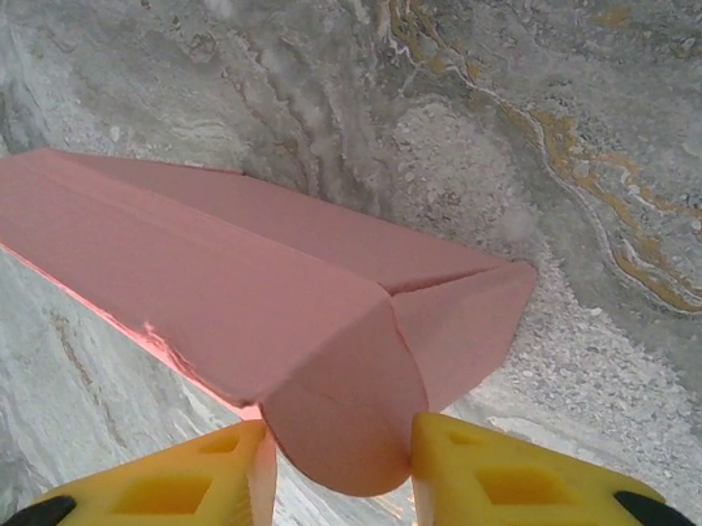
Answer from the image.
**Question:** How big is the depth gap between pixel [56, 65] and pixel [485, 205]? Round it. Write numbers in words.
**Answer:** seventeen centimetres

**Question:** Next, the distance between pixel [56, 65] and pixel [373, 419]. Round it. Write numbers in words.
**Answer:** thirty-nine centimetres

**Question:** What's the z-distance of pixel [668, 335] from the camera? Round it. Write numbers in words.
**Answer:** sixteen centimetres

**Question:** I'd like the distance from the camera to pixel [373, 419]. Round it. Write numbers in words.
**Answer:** ten centimetres

